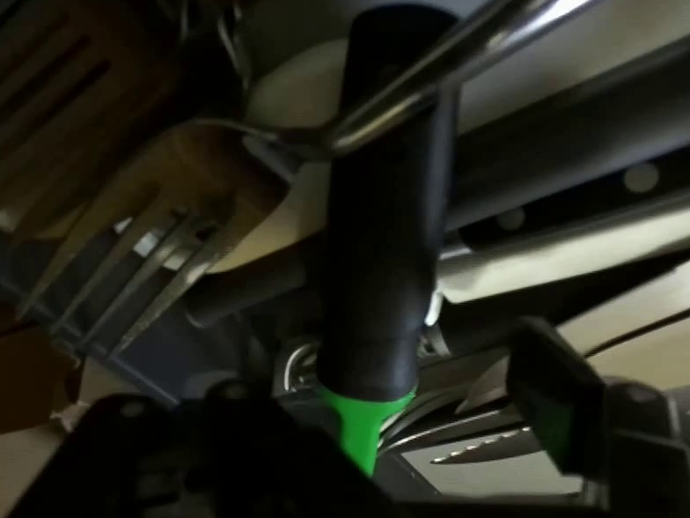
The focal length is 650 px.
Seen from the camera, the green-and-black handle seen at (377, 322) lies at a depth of 172 mm.
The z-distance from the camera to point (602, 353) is 200 mm.
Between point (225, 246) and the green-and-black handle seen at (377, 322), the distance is 45 mm.
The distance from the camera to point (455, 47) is 126 mm.
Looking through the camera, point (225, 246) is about 169 mm away.
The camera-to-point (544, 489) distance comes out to 306 mm.
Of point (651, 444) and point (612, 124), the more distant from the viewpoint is point (612, 124).
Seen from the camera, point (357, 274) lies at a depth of 164 mm.
